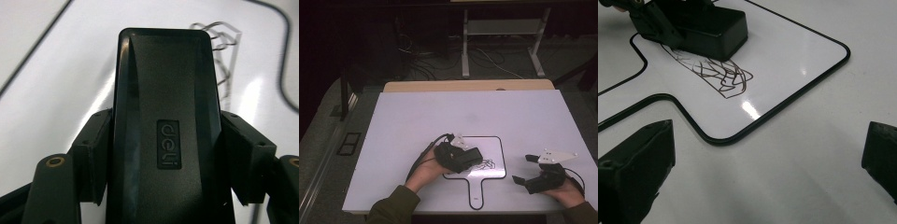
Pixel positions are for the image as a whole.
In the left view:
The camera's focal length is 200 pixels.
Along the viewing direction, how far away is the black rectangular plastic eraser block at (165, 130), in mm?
77 mm.
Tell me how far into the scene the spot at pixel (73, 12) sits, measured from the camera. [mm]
148 mm.
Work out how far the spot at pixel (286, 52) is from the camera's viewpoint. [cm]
14.2 cm.
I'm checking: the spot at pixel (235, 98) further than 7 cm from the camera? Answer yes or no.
Yes.
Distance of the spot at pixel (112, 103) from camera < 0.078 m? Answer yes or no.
No.
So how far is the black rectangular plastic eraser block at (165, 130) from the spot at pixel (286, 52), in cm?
12.1 cm.
